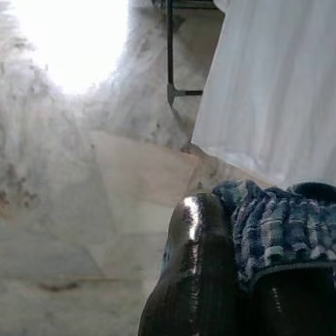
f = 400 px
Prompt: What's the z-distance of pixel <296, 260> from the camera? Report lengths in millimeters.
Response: 59

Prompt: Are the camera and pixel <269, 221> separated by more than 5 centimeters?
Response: Yep

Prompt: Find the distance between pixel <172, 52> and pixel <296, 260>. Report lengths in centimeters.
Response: 123.9

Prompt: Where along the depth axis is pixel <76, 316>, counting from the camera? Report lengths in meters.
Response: 0.810

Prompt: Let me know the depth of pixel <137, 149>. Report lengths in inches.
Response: 45.2

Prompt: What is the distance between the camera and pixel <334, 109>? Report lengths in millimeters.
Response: 819

